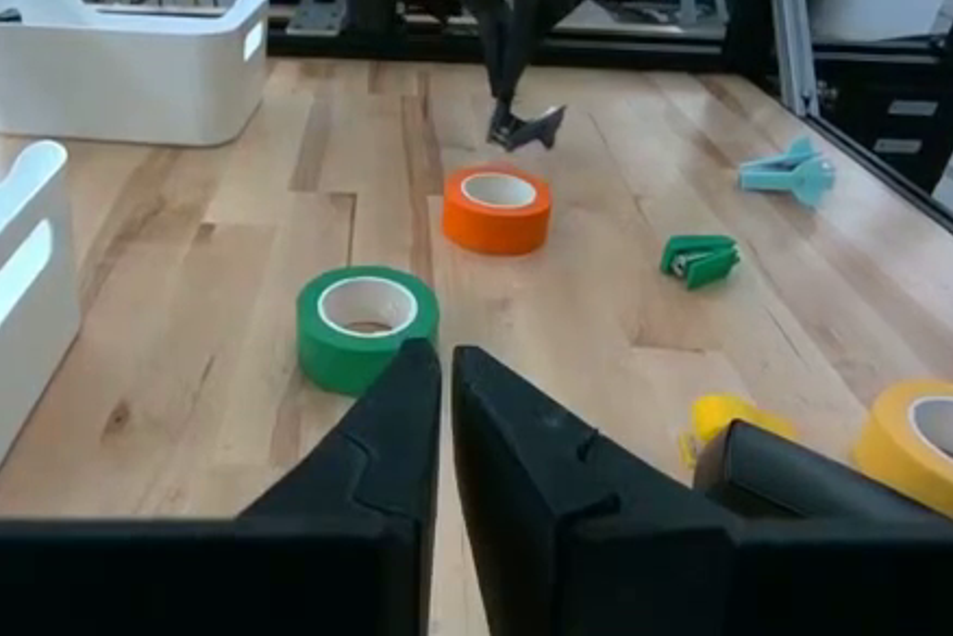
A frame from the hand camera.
Prompt: At what distance from the camera does the green tape roll located at (366, 306) appear? No need to be exact.
Response: Approximately 13 inches.

Prompt: need to line the fingers up with the green tape roll located at (366, 306), which way, left or right?
Response: Left.

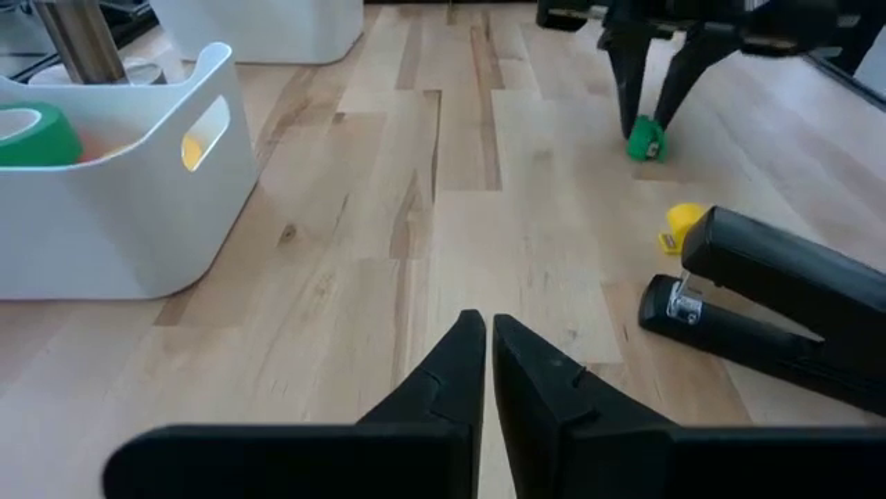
Prompt: At what distance from the camera does the stapler located at (805, 282) appear? No need to be exact.
Response: Approximately 7 inches.

Prompt: need to line the fingers up with the white bin located at (115, 222), which way, left or right?
Response: Left.

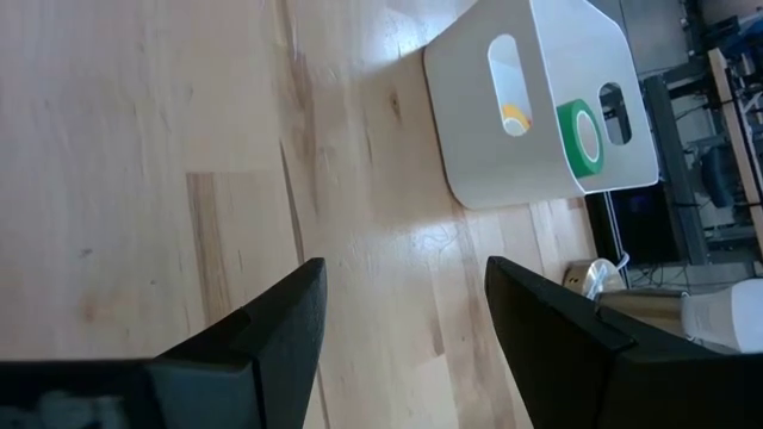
Prompt: At what distance from the camera does the white bin located at (528, 55) appear? No need to be exact.
Response: Approximately 8 inches.

Prompt: need to line the fingers up with the white bin located at (528, 55), which way, left or right?
Response: Right.

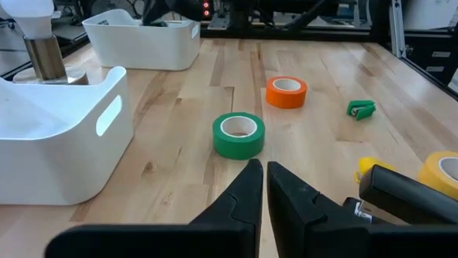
Prompt: At what distance from the camera does the white bin located at (61, 132) appear? No need to be exact.
Response: Approximately 7 inches.

Prompt: need to line the fingers up with the white bin located at (61, 132), which way, left or right?
Response: Left.

